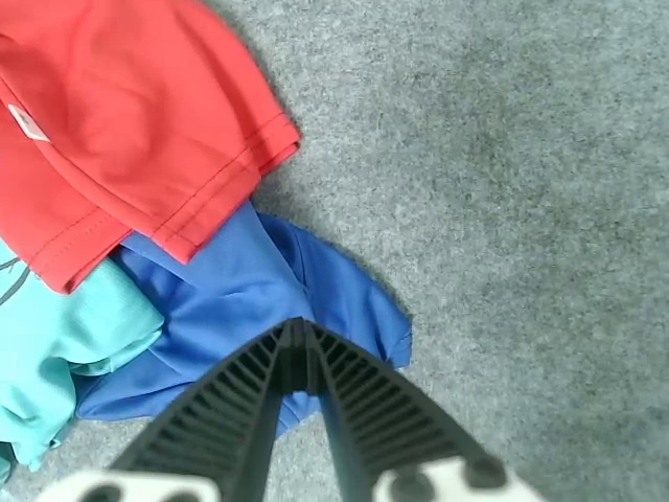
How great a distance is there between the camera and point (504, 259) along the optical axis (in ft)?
0.858

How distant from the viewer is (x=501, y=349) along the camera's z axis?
0.865ft

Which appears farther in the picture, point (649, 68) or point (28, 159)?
point (649, 68)

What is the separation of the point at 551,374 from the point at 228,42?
0.252 m

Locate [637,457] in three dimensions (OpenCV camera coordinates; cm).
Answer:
(16.6, 11.2, 25.7)

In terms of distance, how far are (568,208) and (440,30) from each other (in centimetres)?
12.0

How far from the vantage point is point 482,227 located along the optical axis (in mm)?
262

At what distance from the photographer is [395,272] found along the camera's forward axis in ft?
0.880

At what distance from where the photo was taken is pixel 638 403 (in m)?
0.256

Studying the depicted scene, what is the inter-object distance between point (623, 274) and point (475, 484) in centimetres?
22.9

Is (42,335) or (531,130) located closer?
(42,335)

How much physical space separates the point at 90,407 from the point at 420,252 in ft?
0.688

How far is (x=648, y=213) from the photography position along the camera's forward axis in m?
0.252

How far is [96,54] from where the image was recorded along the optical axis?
21.9cm

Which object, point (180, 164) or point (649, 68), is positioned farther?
point (649, 68)

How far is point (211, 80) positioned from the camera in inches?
9.51

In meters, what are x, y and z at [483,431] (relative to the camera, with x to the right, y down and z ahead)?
(0.085, 0.101, 0.266)
